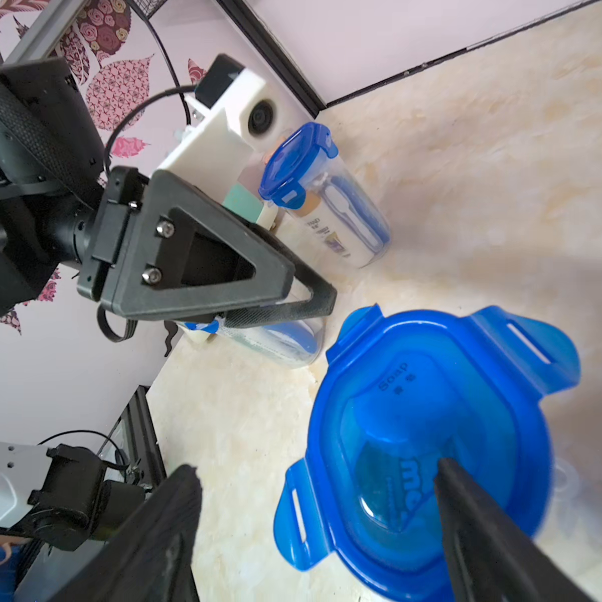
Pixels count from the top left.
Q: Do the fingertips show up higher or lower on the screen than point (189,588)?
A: Higher.
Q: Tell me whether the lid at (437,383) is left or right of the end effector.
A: Right.
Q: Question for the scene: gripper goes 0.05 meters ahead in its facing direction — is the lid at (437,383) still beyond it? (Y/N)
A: N.
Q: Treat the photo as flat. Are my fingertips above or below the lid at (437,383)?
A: Below.
